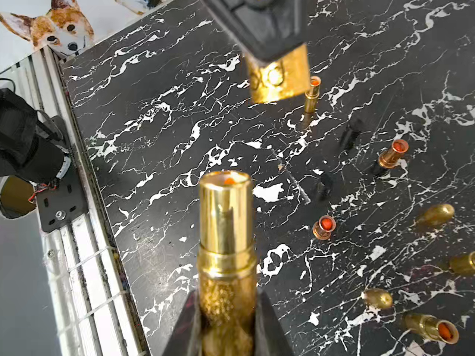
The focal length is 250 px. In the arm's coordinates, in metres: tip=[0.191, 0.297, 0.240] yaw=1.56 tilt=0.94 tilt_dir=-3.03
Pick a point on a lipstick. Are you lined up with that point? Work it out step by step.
Lipstick: pixel (224, 219)
Spot straight below the gripper: (232, 303)
Error right in the image ≈ 0.004 m
Error up in the image ≈ 0.020 m
Image right, in the arm's axes = (cos(yaw), sin(yaw)) = (cos(1.56), sin(1.56)) = (0.011, 1.000)
Image up, in the arm's axes = (-sin(yaw), cos(yaw)) = (-1.000, 0.011)
Move = error right × image right + error up × image up = 0.004 × (0.011, 1.000) + 0.020 × (-1.000, 0.011) = (-0.020, 0.004) m
Target = tip + move = (0.191, 0.297) + (-0.020, 0.004) = (0.171, 0.301) m
Length of the move = √((-0.020)² + 0.004²) = 0.02040 m
Lined up (within 0.02 m)? 0.02040 ≥ 0.02, so no
